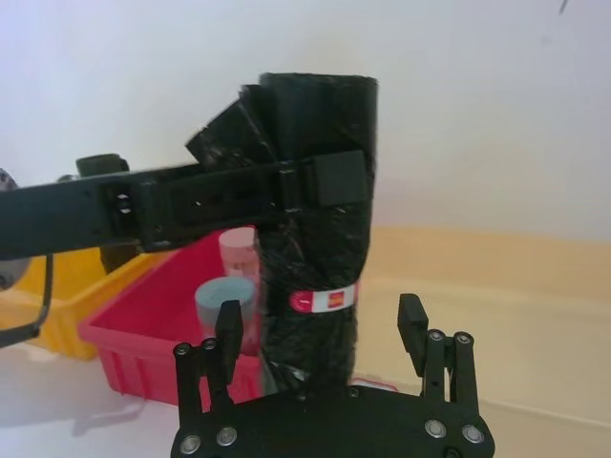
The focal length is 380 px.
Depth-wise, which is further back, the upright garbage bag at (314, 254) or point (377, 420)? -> upright garbage bag at (314, 254)
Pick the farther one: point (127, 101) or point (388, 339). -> point (127, 101)
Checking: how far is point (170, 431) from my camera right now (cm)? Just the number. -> 29.1
